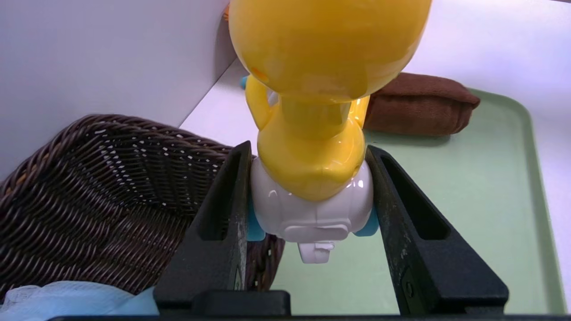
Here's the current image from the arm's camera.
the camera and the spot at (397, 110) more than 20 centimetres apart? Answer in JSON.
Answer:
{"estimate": true}
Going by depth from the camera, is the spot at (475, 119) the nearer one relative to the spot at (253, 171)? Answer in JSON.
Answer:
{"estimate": false}
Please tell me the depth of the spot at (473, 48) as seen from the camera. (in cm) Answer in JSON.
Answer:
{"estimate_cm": 49.8}
